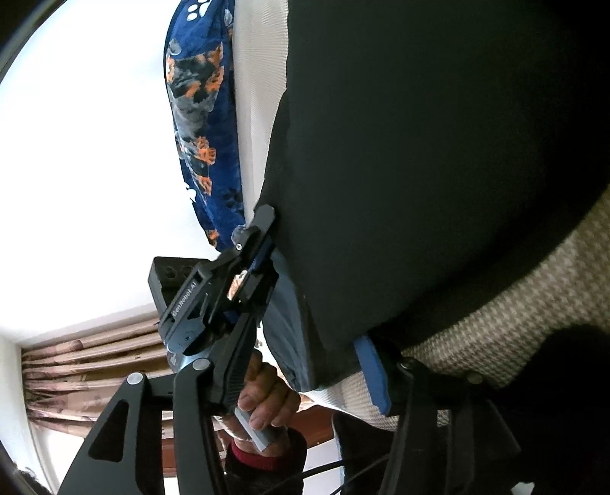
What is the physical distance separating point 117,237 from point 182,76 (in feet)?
2.198

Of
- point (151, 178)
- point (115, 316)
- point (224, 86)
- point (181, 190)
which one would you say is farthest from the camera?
point (115, 316)

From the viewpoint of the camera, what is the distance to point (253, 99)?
0.258 m

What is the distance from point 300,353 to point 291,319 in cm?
5.9

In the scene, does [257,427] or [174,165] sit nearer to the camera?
[257,427]

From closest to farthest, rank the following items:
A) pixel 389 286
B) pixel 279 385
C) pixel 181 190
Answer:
1. pixel 389 286
2. pixel 279 385
3. pixel 181 190

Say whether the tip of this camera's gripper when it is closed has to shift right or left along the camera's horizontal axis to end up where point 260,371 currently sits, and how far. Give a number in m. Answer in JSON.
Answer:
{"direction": "left", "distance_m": 0.042}

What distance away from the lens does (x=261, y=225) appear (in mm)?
180

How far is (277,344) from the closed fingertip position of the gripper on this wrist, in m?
0.310

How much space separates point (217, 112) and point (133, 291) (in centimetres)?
99.6

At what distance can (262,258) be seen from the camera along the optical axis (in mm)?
205

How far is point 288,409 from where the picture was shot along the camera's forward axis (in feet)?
0.629

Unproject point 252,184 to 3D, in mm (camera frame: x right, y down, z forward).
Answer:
(-95, -135, 407)

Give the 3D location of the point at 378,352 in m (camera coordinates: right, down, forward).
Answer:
(0.032, 0.041, 0.093)

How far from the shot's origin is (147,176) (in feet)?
1.911

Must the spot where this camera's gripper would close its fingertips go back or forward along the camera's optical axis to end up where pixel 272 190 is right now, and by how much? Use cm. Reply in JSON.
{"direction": "forward", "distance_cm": 6.2}

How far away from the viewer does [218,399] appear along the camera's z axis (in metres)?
0.064

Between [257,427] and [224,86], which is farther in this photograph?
[224,86]

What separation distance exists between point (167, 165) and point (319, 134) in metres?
0.683

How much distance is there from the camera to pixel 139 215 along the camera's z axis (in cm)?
67.4

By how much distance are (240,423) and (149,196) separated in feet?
2.444

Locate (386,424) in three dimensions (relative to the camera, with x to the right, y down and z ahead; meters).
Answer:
(0.056, 0.113, 0.123)

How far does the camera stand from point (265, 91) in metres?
0.207

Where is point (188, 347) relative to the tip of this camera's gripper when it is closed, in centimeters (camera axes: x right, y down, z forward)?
(-10.0, 3.9, 4.4)

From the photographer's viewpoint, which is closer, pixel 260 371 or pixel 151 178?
pixel 260 371

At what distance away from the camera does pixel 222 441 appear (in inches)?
36.39

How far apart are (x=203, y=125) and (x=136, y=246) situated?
63.0cm
